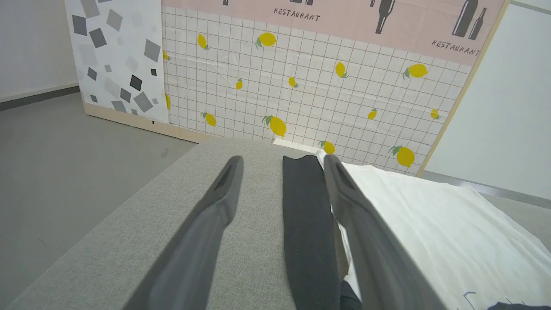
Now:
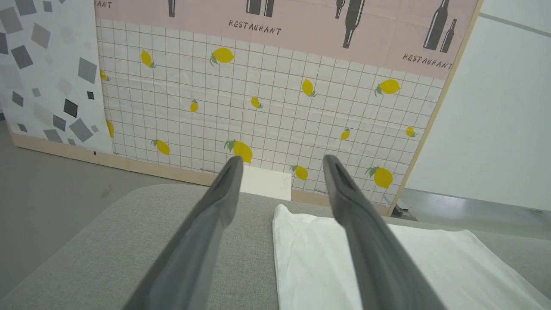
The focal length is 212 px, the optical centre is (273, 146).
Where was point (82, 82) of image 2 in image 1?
[147, 60]
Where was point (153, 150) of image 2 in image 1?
[202, 121]
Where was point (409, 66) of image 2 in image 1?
[437, 52]
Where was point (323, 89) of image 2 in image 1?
[354, 71]
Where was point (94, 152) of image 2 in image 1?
[152, 121]
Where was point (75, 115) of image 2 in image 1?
[139, 89]
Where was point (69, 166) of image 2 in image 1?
[131, 132]
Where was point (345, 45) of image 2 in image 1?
[377, 31]
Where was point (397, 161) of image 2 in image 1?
[420, 141]
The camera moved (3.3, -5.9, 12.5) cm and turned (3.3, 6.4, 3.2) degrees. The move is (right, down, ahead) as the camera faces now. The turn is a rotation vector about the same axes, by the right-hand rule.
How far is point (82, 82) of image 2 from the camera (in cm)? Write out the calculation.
In image 1: (147, 60)
Lens distortion: too large to triangulate
Estimated depth: about 81.1 cm
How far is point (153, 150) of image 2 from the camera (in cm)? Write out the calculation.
In image 1: (202, 121)
Lens distortion: small
Corrected for the turn = (202, 121) rotated by (-3.3, -6.4, -3.2) degrees = (174, 137)
Parallax in x = 174 - 153 = 21 px
Pixels from centre = 174 - 273 = -99 px
Depth = (focal length * move right - pixels from centre * move ahead) / parallax = (212 * 3.3 - (-99) * 12.5) / 21 = (699.6 - (-1237.5)) / 21 = 1937.1 / 21 = 92.2 cm
